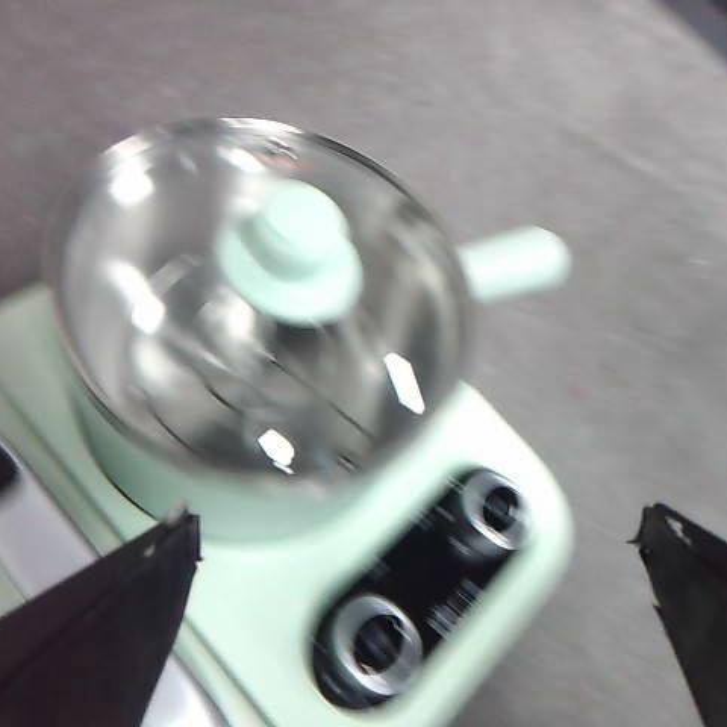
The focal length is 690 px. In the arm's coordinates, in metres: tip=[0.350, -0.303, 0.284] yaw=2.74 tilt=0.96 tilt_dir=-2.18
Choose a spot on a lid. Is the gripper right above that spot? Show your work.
Lid: pixel (261, 299)
Where the gripper would land: (291, 689)
Gap right in the image ≈ -0.035 m
Gap up in the image ≈ 0.106 m
Image right, in the arm's axes = (cos(yaw), sin(yaw)) = (cos(2.74), sin(2.74)) = (-0.920, 0.391)
Image up, in the arm's axes = (-sin(yaw), cos(yaw)) = (-0.391, -0.920)
Move = gap right × image right + gap up × image up = -0.035 × (-0.920, 0.391) + 0.106 × (-0.391, -0.920) = (-0.009, -0.111) m
New position = tip + move = (0.350, -0.303) + (-0.009, -0.111) = (0.341, -0.414) m
Length of the move = √((-0.009)² + (-0.111)²) = 0.111 m
Lined up (within 0.02 m)? 0.111 ≥ 0.02, so no
